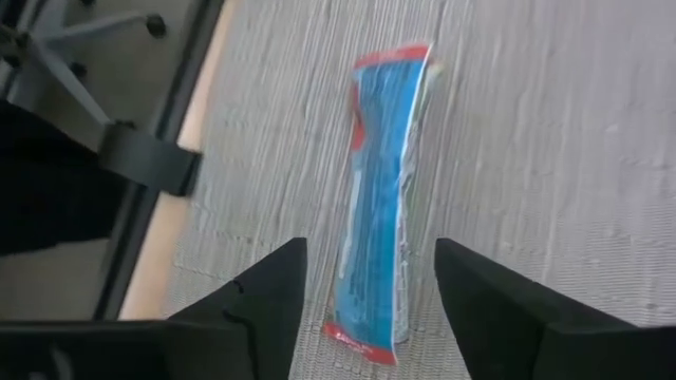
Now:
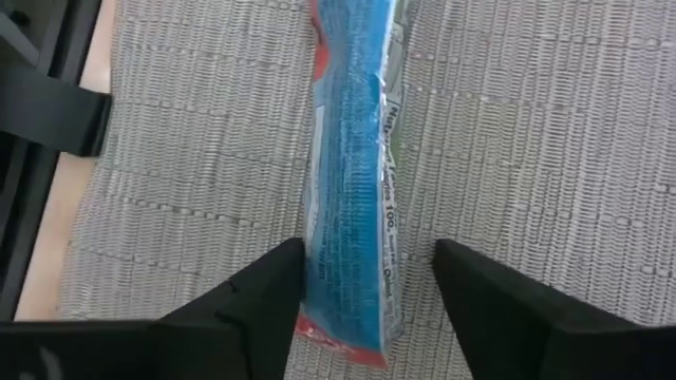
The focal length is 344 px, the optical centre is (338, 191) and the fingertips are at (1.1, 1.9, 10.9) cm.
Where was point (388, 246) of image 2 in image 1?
[400, 273]
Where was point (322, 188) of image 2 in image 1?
[356, 230]
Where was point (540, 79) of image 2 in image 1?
[519, 152]
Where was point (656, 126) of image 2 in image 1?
[606, 188]
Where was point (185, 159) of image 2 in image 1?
[258, 204]
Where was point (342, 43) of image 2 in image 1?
[376, 130]
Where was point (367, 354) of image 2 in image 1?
[381, 353]
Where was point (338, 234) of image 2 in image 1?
[366, 263]
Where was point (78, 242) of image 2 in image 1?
[179, 262]
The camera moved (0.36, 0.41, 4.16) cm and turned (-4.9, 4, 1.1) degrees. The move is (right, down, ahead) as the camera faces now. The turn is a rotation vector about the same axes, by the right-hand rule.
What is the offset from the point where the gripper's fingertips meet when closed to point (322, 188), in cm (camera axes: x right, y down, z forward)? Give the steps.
In image 1: (356, 230)
Lens distortion: small
Corrected for the turn = (356, 230) rotated by (4.9, -4, -1.1) degrees = (332, 200)
Disparity in y = 200 − 188 = 12 px
Pixels from centre = 200 − 191 = 9 px
Depth = (focal length × move down − pixels from centre × move ahead) ÷ disparity = (344 × 0.41 − 9 × 4.16) ÷ 12 = (141.04 − 37.44) ÷ 12 = 103.6 ÷ 12 = 8.6 cm
Right of the camera = (x − centre x) × depth ÷ focal length = (322 − 338) × 8.6 ÷ 344 = -0.4 cm
Down from the camera = (y − centre y) × depth ÷ focal length = (188 − 191) × 8.6 ÷ 344 = -0.1 cm
From the fingertips = (right, down, depth) − fingertips = (-0.4, -0.1, 8.6) − (1.1, 1.9, 10.9) = (-1.5, -2.0, -2.3) cm
Would closing now pinch that exact spot? no
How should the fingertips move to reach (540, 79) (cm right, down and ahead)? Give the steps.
In image 1: (519, 152)
Lens distortion: small
Corrected for the turn = (519, 152) rotated by (4.9, -4, -1.1) degrees = (491, 120)
Disparity in x = 491 − 540 = -49 px
Pixels from centre = 491 − 338 = 153 px
Depth = (focal length × move right − pixels from centre × move ahead) ÷ disparity = (344 × 0.36 − 153 × 4.16) ÷ (-49) = (123.84 − 636.48) ÷ (-49) = -512.64 ÷ (-49) = 10.5 cm
Right of the camera = (x − centre x) × depth ÷ focal length = (540 − 338) × 10.5 ÷ 344 = 6.2 cm
Down from the camera = (y − centre y) × depth ÷ focal length = (79 − 191) × 10.5 ÷ 344 = -3.4 cm
From the fingertips = (right, down, depth) − fingertips = (6.2, -3.4, 10.5) − (1.1, 1.9, 10.9) = (5.1, -5.3, -0.4) cm
Would closing now pinch that exact spot? no
